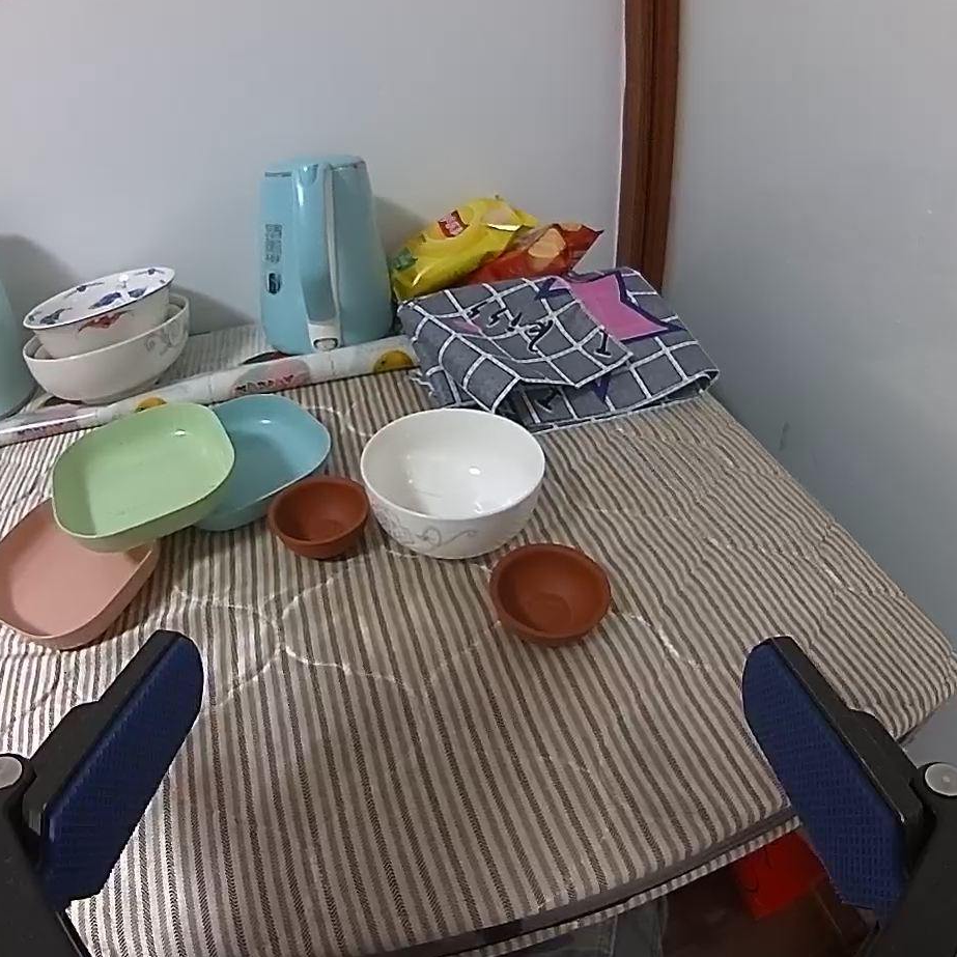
In this gripper camera view, is the white bowl @ <451, 481> too wide to fit between fingers that open to 3 inches? Answer: yes
i need to know: does the snack bag @ <480, 228> go farther from the camera or closer to the camera when it's moved to the small brown bowl @ <550, 593>? Answer: closer
Moving the snack bag @ <480, 228> horizontally to reach the electric kettle @ <325, 284>: right or left? Answer: left
Destination is the snack bag @ <480, 228>. Moving the white bowl @ <451, 481> there: closer to the camera or farther from the camera? Answer: farther
Consider the small brown bowl @ <550, 593>. Is the electric kettle @ <325, 284> to its right or its left in the image? Answer: left
